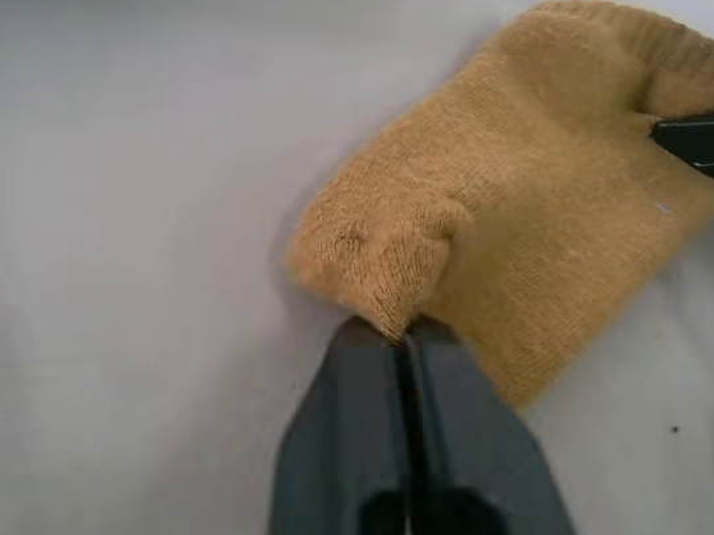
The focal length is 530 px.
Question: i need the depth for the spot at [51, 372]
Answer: 0.09 m

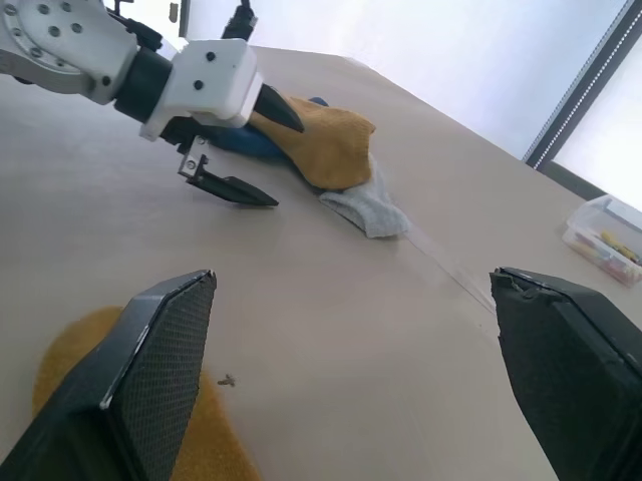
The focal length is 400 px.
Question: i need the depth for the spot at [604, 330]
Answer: 0.06 m

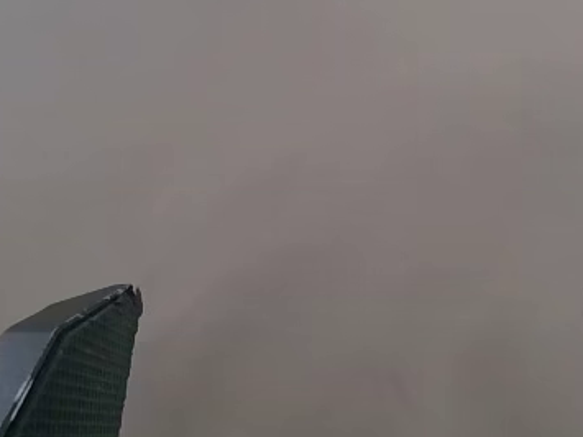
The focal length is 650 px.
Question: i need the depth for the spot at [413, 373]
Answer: 0.12 m

